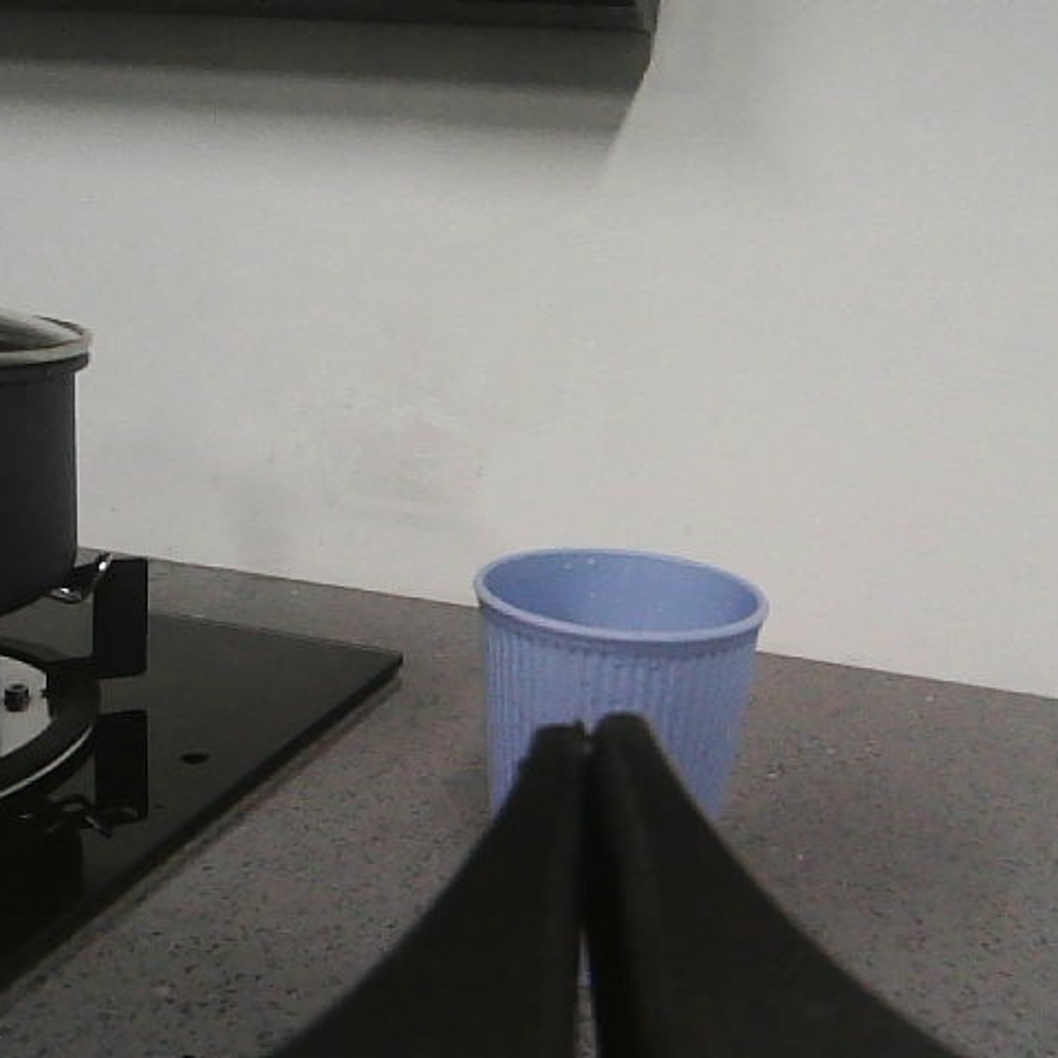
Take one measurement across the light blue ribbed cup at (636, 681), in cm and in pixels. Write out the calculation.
True size ≈ 7.0 cm
Edge pixels: (485, 677), (749, 685)
Size in pixels = sqrt((749 - 485)^2 + (685 - 677)^2) = 264 px
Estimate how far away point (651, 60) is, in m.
0.54
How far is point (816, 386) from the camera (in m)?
0.55
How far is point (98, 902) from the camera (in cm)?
31.4
